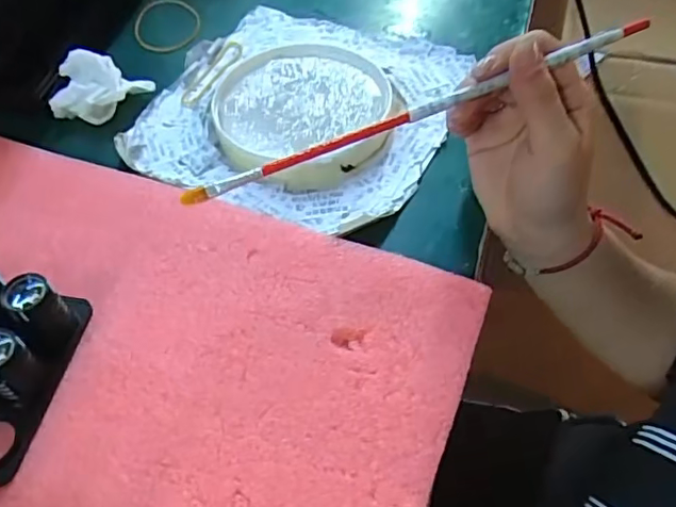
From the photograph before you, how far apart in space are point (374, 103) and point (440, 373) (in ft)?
0.65

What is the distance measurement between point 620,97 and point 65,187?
492mm

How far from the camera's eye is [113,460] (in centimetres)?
26.9

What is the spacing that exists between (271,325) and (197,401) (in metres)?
0.05

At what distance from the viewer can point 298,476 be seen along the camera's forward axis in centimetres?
26.3

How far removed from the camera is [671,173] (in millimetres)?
594

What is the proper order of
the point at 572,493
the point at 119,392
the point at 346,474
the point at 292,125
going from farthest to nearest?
the point at 572,493 > the point at 292,125 > the point at 119,392 > the point at 346,474

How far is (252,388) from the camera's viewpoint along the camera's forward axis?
0.29m

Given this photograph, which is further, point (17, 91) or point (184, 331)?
point (17, 91)

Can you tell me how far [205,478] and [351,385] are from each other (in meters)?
0.08

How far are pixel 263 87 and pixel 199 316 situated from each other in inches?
7.12

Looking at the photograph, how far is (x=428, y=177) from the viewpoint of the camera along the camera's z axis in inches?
14.97

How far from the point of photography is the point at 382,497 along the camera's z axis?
0.26 meters

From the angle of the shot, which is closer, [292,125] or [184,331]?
[184,331]

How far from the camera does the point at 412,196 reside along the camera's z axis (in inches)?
14.63

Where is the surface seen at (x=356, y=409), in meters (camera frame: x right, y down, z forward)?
(0.008, 0.073, 0.280)

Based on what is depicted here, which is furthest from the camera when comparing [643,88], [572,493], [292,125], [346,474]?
[643,88]

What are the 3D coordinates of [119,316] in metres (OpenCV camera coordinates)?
(-0.116, 0.034, 0.315)

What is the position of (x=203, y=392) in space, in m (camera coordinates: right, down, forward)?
(-0.065, 0.068, 0.289)

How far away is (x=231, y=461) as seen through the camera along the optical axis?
26.7 centimetres

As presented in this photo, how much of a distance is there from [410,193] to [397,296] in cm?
8.2

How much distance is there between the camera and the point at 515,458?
0.48 metres

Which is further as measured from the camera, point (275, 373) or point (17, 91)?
point (17, 91)
